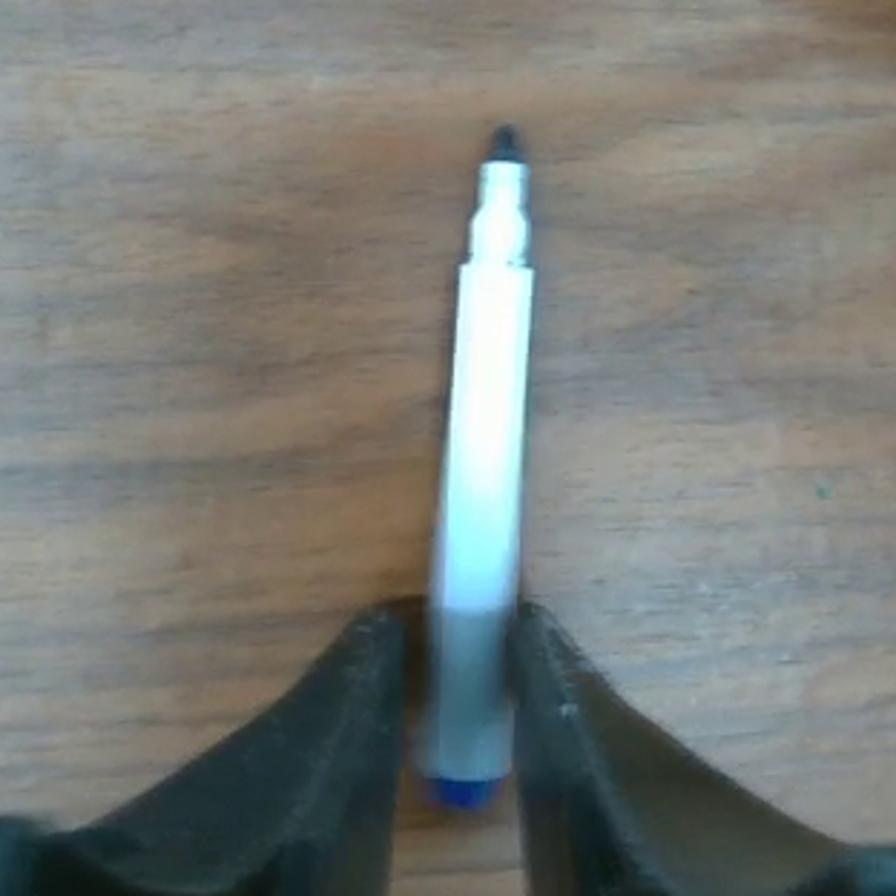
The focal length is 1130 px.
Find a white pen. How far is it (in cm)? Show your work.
Pixel: (469, 725)
Endpoints: (460, 806), (503, 126)
Size in pixels = sqrt((503 - 460)^2 + (806 - 126)^2) = 681 px
Actual size ≈ 8.9 cm
Distance = focal length * actual size / size in pixels = 1130 * 8.9 / 681 = 14.8 cm
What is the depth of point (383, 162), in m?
0.139
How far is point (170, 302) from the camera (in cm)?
14.0
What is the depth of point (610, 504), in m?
0.152
